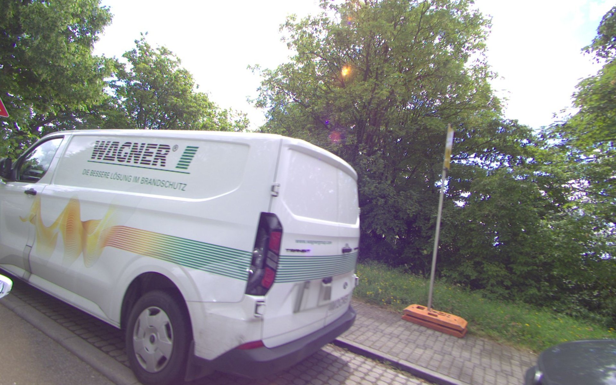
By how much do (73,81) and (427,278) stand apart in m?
11.0

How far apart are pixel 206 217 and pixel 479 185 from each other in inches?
331

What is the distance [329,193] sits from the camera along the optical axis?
8.63ft

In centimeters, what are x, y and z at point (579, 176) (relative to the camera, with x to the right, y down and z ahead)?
(839, -72, 985)

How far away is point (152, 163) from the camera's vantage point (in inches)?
106

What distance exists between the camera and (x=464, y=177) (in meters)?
10.1

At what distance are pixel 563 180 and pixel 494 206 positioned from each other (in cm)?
446

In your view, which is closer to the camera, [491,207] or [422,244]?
[491,207]

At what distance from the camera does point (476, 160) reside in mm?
14058

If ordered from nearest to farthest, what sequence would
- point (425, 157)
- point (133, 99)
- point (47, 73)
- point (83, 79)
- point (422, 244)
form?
point (47, 73) < point (83, 79) < point (422, 244) < point (425, 157) < point (133, 99)

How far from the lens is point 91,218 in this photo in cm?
280

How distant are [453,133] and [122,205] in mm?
4567

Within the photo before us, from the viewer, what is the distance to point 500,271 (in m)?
8.19

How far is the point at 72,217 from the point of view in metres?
2.93

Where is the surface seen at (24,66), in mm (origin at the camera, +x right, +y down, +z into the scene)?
(-7043, -3212, 7831)

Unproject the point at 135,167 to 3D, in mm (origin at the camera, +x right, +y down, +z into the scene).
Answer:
(-1528, -287, 2779)

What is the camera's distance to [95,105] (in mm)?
7905

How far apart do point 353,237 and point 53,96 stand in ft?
31.4

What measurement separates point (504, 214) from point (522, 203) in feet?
1.92

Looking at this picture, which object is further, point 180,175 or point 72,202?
point 72,202

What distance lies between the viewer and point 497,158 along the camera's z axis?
14485 millimetres

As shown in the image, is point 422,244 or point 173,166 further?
point 422,244

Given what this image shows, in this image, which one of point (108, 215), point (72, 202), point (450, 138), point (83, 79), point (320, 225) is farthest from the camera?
point (83, 79)
